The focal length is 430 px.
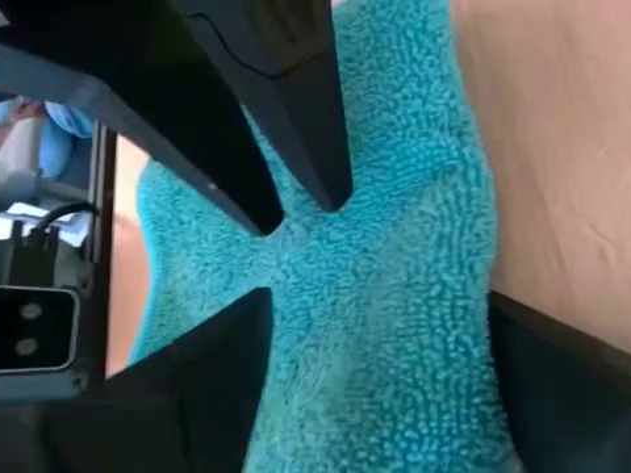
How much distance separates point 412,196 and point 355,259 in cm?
2.2

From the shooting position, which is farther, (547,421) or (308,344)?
(308,344)

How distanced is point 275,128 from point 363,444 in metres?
0.073

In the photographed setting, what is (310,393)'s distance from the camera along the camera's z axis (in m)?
0.103

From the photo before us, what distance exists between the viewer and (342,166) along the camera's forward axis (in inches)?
4.21

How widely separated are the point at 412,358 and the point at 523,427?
26 mm

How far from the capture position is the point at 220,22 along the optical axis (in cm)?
8.7

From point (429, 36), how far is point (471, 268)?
0.208ft

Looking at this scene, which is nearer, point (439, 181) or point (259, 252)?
point (439, 181)

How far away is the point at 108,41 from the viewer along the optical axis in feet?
0.265

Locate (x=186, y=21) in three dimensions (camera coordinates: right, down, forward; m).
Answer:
(-0.026, -0.043, 0.087)

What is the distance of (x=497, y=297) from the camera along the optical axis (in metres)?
0.092

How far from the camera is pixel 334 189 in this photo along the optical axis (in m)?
0.108

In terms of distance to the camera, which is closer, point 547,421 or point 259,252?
point 547,421

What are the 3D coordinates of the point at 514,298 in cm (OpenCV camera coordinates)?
(4.7, 1.5, 9.7)

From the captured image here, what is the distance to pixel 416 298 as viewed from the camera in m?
0.097

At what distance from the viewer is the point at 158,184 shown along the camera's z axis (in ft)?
0.480

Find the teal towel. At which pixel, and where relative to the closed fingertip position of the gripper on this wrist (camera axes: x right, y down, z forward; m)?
(384, 263), offset (-0.001, -0.012, -0.002)
